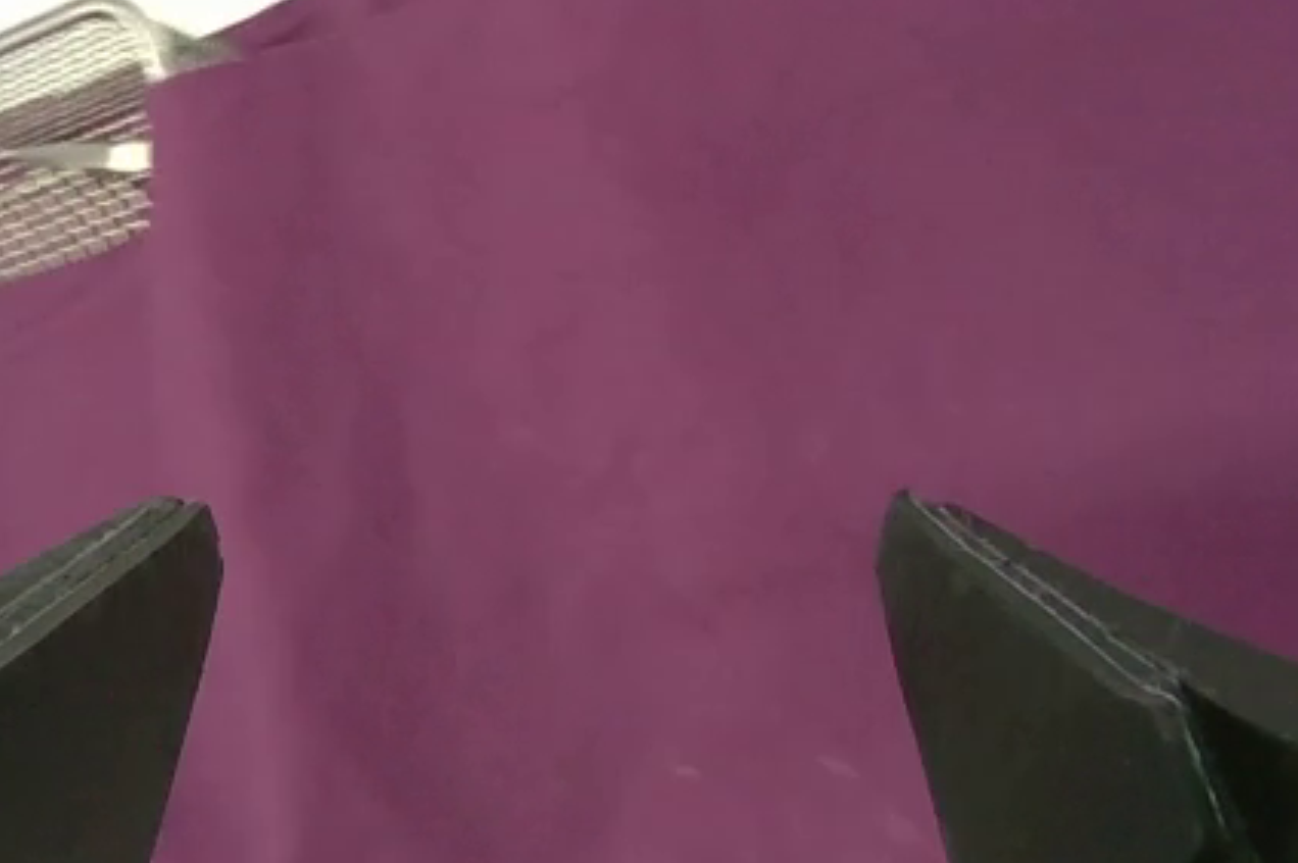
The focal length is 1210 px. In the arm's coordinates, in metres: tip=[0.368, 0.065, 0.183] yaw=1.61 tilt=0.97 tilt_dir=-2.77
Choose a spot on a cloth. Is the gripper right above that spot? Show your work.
Cloth: at (993, 108)
Going straight down, the gripper lands at: (830, 445)
Offset right in the picture ≈ 0.040 m
Offset up in the picture ≈ 0.083 m
Picture right, in the arm's axes = (cos(yaw), sin(yaw)) = (cos(1.61), sin(1.61)) = (-0.039, 0.999)
Picture up, in the arm's axes = (-sin(yaw), cos(yaw)) = (-0.999, -0.039)
Move = offset right × picture right + offset up × picture up = 0.040 × (-0.039, 0.999) + 0.083 × (-0.999, -0.039) = (-0.084, 0.037) m
New position = tip + move = (0.368, 0.065) + (-0.084, 0.037) = (0.284, 0.102) m
Length of the move = √((-0.084)² + 0.037²) = 0.092 m
Lined up (within 0.02 m)? 0.092 ≥ 0.02, so no
